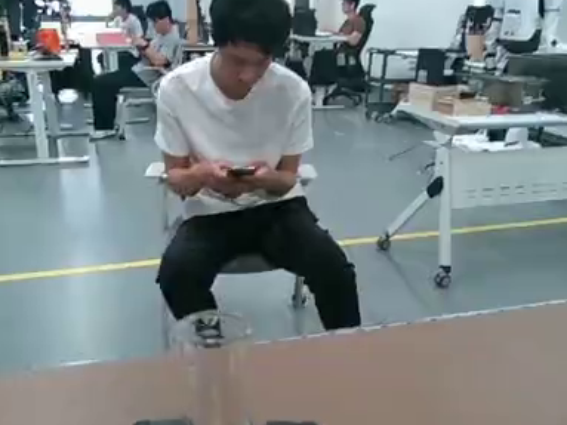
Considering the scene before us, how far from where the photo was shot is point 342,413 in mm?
609

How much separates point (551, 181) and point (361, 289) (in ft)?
3.518

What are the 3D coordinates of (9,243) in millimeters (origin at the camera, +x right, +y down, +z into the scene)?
(-1414, 160, 2890)

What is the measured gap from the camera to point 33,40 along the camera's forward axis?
14.682ft

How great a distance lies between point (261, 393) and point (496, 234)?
2.873 m

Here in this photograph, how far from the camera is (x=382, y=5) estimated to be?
6.537 m

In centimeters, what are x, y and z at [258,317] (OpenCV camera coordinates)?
(-10.1, 42.3, 226.8)

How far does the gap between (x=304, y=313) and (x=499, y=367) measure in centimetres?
162.6

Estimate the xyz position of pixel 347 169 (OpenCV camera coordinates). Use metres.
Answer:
(0.478, -0.315, 4.417)

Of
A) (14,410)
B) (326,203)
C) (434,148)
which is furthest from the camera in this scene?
(434,148)

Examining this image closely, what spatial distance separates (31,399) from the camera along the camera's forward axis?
0.605 metres

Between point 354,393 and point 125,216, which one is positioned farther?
point 125,216

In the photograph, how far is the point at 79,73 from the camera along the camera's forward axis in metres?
5.214

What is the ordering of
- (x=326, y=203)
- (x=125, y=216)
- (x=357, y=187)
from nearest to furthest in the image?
1. (x=125, y=216)
2. (x=326, y=203)
3. (x=357, y=187)

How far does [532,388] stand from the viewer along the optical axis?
2.191 ft

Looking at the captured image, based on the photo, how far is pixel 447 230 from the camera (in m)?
2.627

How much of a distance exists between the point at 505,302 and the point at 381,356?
6.430 feet

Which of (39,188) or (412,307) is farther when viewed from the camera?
(39,188)

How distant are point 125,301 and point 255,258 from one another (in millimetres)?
960

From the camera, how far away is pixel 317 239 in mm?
1597

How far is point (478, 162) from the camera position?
8.746 feet

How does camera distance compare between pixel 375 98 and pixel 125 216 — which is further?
pixel 375 98

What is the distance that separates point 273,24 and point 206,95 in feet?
0.833
